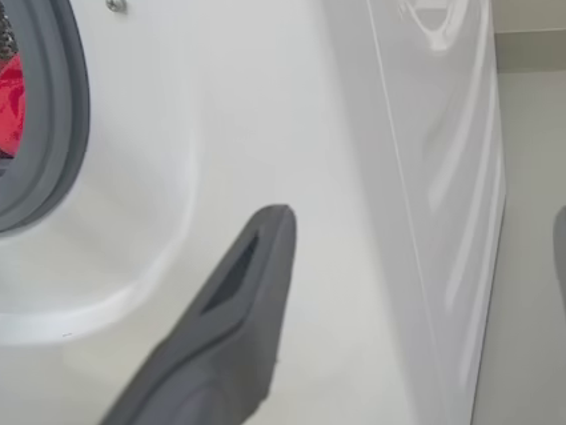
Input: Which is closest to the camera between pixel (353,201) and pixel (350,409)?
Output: Pixel (353,201).
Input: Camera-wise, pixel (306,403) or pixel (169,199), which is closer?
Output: Pixel (169,199).
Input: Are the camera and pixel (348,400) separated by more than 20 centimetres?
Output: Yes.
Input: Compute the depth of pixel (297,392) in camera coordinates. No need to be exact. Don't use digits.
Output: Forty centimetres.
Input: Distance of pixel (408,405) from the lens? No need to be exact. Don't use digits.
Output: Thirty-eight centimetres.
